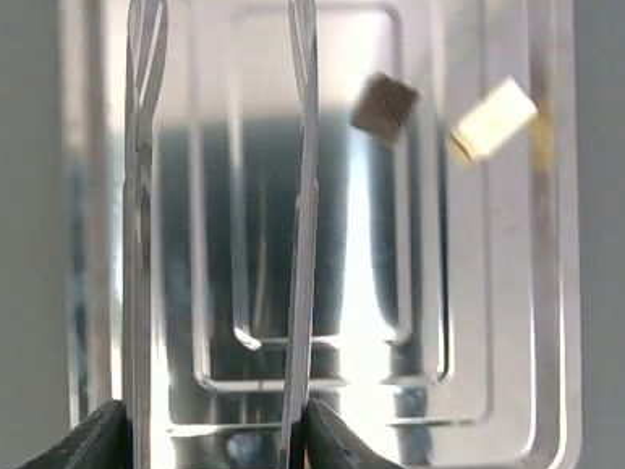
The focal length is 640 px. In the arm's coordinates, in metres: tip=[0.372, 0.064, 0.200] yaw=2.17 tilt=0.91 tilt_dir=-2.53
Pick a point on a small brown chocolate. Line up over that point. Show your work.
Small brown chocolate: at (382, 110)
Spot straight below the gripper: (225, 375)
Gap right in the picture ~ 0.080 m
Gap up in the picture ~ 0.139 m
Picture right, in the arm's axes = (cos(yaw), sin(yaw)) = (cos(2.17), sin(2.17)) = (-0.564, 0.826)
Picture up, in the arm's axes = (-sin(yaw), cos(yaw)) = (-0.826, -0.564)
Move = gap right * picture right + gap up * picture up = 0.080 * (-0.564, 0.826) + 0.139 * (-0.826, -0.564) = (-0.160, -0.012) m
Target = tip + move = (0.372, 0.064) + (-0.160, -0.012) = (0.212, 0.052) m
Length of the move = sqrt((-0.160)**2 + (-0.012)**2) = 0.160 m
Lined up before moving (within 0.02 m)? 0.160 >= 0.02, so no
